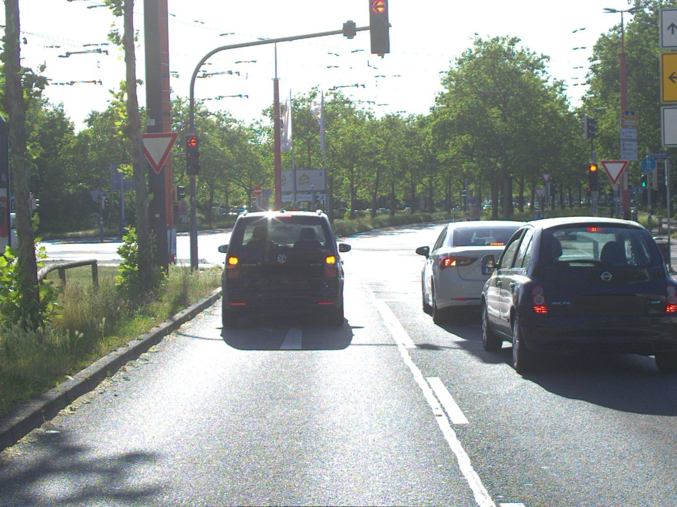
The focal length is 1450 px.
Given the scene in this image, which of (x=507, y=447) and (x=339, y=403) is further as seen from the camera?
(x=339, y=403)

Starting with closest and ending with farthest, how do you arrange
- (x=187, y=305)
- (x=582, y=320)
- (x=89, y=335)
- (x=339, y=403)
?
1. (x=339, y=403)
2. (x=582, y=320)
3. (x=89, y=335)
4. (x=187, y=305)

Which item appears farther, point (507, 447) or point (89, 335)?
point (89, 335)

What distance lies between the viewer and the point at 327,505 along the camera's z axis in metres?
7.76

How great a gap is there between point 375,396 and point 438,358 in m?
3.28

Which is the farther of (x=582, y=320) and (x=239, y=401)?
(x=582, y=320)

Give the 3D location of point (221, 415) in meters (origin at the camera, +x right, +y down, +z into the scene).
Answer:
(-0.90, 1.25, 11.20)

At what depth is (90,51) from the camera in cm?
3229

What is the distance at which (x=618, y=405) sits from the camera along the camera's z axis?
1197 centimetres

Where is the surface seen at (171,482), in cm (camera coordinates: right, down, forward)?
(-97, 132, 837)

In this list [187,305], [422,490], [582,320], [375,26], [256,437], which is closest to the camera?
[422,490]

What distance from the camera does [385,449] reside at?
9616mm

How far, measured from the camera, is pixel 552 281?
14005mm

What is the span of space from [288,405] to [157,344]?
4.73 meters

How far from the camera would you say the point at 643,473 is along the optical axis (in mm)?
8833

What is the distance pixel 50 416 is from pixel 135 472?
190 centimetres

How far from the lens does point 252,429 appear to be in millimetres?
10439

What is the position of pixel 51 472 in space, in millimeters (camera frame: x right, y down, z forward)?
(-1729, 1314, 8723)

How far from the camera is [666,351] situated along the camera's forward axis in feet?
45.1

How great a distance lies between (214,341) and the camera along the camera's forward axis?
58.8 feet

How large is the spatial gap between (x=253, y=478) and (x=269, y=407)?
9.91 feet

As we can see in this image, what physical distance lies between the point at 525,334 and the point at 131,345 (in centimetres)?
427

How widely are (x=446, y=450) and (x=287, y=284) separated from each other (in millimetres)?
10478
